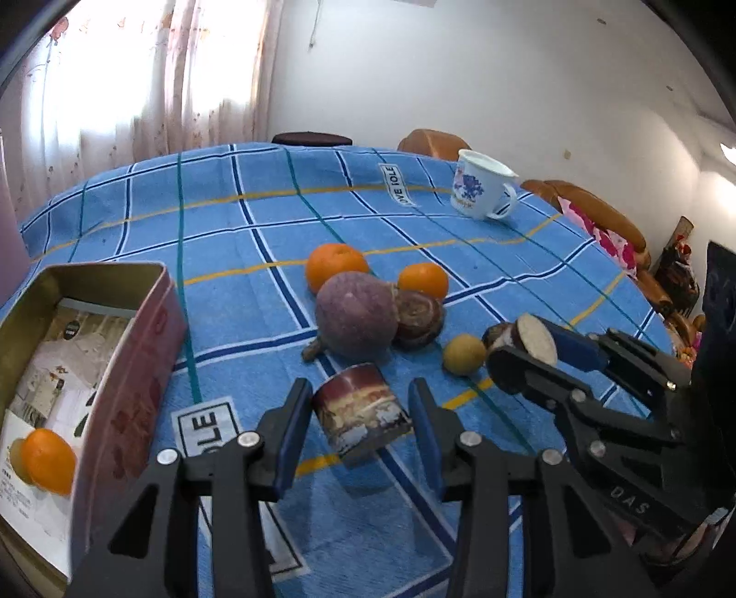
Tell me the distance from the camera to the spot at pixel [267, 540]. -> It's roughly 8.5 cm from the lens.
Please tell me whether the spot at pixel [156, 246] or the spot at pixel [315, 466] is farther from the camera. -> The spot at pixel [156, 246] is deeper.
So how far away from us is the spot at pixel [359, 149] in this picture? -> 39.7 cm or so.
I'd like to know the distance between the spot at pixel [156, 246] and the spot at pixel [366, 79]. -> Approximately 241.6 cm.
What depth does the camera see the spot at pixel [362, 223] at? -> 30.7 cm or so.
